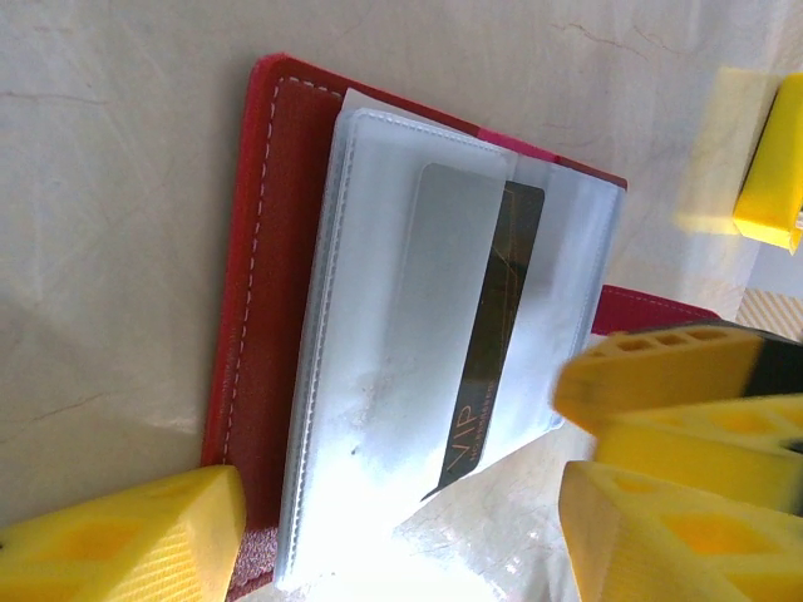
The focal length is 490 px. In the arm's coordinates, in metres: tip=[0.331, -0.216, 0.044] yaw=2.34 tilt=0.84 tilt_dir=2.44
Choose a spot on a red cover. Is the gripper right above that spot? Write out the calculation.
Red cover: pixel (294, 99)
Going straight down, the gripper lands at: (351, 458)
Error right in the picture ≈ -0.004 m
Error up in the picture ≈ 0.068 m
Picture right, in the arm's axes = (cos(yaw), sin(yaw)) = (cos(2.34), sin(2.34)) = (-0.696, 0.718)
Picture up, in the arm's axes = (-sin(yaw), cos(yaw)) = (-0.718, -0.696)
Move = error right * picture right + error up * picture up = -0.004 * (-0.696, 0.718) + 0.068 * (-0.718, -0.696) = (-0.046, -0.050) m
Goal = tip + move = (0.331, -0.216) + (-0.046, -0.050) = (0.285, -0.266) m
Distance to move = sqrt((-0.046)^2 + (-0.050)^2) = 0.068 m
Lined up (within 0.02 m)? 0.068 >= 0.02, so no
